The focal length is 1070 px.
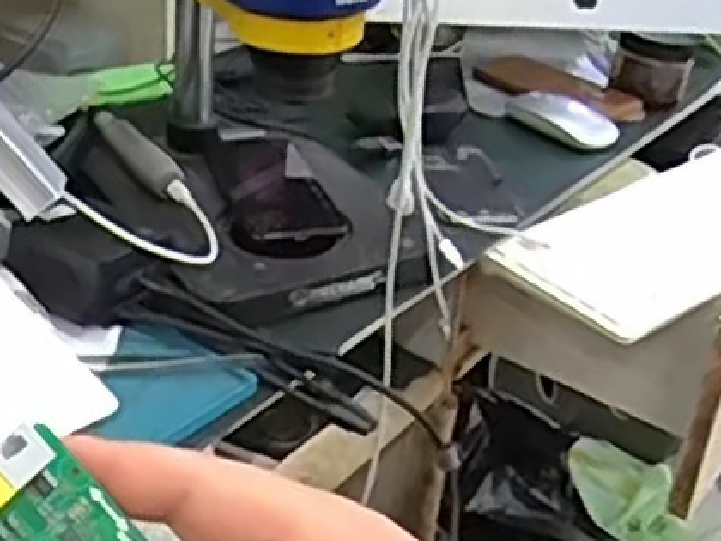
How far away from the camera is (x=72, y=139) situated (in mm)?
838

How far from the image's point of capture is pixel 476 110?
1083 mm

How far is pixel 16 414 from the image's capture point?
549 mm

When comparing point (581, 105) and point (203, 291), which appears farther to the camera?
point (581, 105)

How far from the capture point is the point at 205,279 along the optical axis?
2.264 ft

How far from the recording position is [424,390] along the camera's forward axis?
945 mm

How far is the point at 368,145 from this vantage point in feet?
3.076

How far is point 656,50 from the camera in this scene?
110.6 cm

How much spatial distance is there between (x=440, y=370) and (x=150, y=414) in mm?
398

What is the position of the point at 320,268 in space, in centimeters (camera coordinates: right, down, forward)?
(-2.7, -0.1, 72.2)

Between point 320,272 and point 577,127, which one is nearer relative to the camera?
point 320,272

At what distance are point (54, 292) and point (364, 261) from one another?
21.0 cm

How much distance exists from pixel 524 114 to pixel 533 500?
499 millimetres

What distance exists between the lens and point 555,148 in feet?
3.457

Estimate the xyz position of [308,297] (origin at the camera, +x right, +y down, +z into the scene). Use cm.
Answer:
(-3.5, 1.8, 70.7)

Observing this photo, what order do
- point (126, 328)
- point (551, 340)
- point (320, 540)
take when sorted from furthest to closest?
point (551, 340) → point (126, 328) → point (320, 540)

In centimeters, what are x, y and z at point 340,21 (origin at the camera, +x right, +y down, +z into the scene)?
(-1.2, -15.4, 65.5)

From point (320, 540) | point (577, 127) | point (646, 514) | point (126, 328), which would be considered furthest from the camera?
point (646, 514)

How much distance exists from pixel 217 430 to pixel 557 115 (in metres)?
0.550

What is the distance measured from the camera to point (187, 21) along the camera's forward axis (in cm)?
81.2

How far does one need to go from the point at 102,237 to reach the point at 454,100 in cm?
44.7

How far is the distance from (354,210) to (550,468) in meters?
0.701

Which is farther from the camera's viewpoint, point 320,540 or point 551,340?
point 551,340
